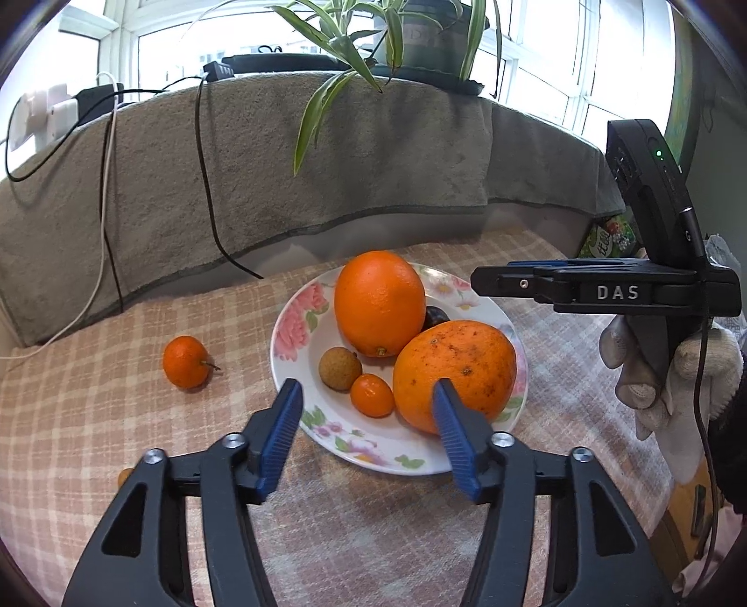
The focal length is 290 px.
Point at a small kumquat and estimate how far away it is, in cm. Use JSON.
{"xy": [372, 396], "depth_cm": 16.8}
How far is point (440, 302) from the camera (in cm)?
24.0
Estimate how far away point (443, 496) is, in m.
0.14
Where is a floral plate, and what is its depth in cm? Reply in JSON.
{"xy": [299, 346], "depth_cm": 19.0}
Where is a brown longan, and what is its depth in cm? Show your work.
Position in the image: (340, 368)
Endpoints: (326, 386), (351, 351)
Size in pixels = sqrt((351 - 326)**2 + (386 - 351)**2) = 43 px
Physical size ~ 2.8 cm
Distance = focal length * physical size / size in pixels = 290 * 2.8 / 43 = 18.9 cm
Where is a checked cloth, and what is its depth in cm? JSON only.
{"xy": [140, 420], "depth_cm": 15.1}
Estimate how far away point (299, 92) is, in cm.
18.9
